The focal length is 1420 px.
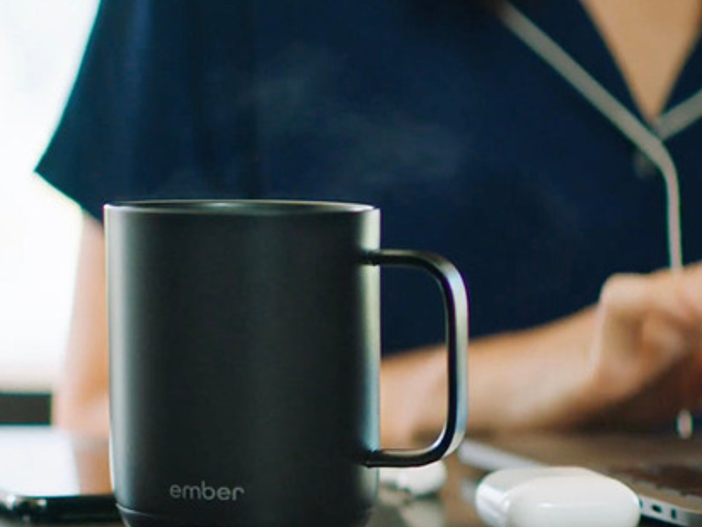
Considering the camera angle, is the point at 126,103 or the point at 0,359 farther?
the point at 0,359

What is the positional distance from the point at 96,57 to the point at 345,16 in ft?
0.84

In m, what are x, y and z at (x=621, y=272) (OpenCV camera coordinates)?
(0.27, 0.01, 1.44)

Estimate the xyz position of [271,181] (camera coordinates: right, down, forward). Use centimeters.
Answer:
(-8, -8, 140)

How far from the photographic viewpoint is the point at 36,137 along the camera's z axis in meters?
4.31

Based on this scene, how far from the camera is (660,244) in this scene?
1.43 metres

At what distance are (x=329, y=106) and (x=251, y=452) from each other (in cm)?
92

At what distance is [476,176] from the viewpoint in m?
1.42

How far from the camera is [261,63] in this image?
1.41 m

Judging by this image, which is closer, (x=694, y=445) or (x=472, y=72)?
(x=694, y=445)

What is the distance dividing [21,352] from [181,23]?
2.95 meters

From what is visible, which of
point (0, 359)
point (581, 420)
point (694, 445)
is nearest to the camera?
point (694, 445)

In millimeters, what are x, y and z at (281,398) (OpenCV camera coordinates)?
(-25, 49, 516)

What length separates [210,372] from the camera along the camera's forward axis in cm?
51

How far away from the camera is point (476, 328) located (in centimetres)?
142

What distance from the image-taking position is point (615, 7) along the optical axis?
4.89ft

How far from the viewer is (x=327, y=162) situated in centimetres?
140

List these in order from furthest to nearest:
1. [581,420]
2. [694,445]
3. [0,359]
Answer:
[0,359] > [581,420] > [694,445]

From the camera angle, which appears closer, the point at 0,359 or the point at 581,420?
the point at 581,420

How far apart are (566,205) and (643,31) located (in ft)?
0.71

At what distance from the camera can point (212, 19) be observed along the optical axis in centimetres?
141

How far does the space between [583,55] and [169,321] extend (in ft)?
3.26
